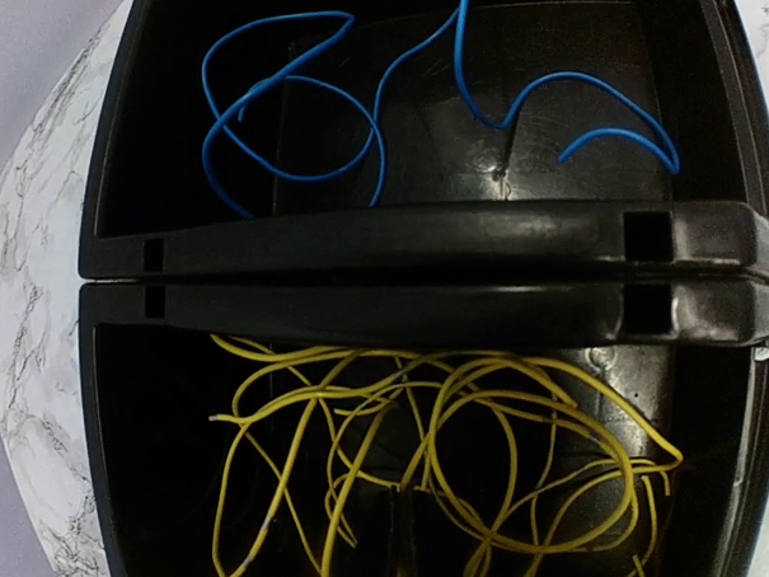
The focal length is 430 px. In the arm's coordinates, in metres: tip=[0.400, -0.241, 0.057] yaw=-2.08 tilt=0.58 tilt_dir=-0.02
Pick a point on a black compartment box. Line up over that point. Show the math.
Black compartment box: at (662, 36)
Spot straight below the gripper: (440, 455)
Offset right in the picture: about 0.083 m
Offset up in the picture: about 0.135 m
Picture right, in the arm's axes = (cos(yaw), sin(yaw)) = (cos(-2.08), sin(-2.08)) = (-0.487, -0.873)
Picture up, in the arm's axes = (-sin(yaw), cos(yaw)) = (0.873, -0.487)
Move = offset right * picture right + offset up * picture up = 0.083 * (-0.487, -0.873) + 0.135 * (0.873, -0.487) = (0.077, -0.138) m
Goal = tip + move = (0.400, -0.241) + (0.077, -0.138) = (0.477, -0.379) m
Length of the move = sqrt(0.077^2 + (-0.138)^2) = 0.158 m
Lined up before moving (within 0.02 m)? 0.158 >= 0.02, so no
